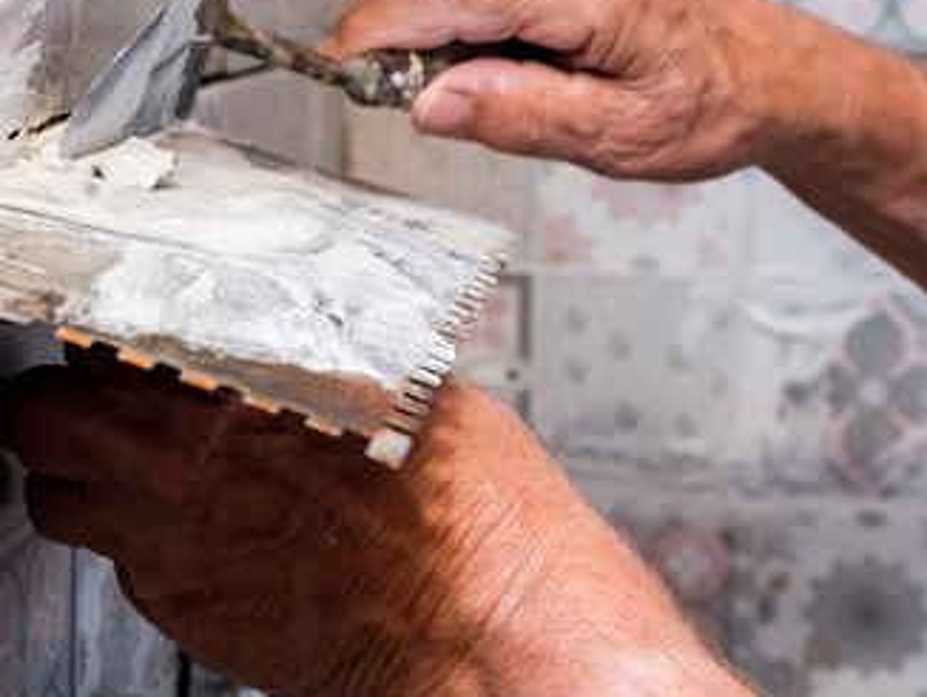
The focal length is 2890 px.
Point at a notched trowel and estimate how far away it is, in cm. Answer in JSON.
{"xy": [209, 248], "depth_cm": 87.9}
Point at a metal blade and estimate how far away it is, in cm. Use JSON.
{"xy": [152, 66], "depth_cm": 98.7}
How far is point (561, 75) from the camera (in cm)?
112.9
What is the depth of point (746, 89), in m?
1.188
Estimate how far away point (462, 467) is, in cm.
93.4
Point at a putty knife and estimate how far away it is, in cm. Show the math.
Location: (209, 27)
Opposite edges: (83, 95), (544, 49)
Size in pixels = sqrt((544 - 83)^2 + (95 - 49)^2) = 463 px
Actual size: about 16.2 cm
Depth = focal length * actual size / size in pixels = 2890 * 16.2 / 463 = 101.1 cm
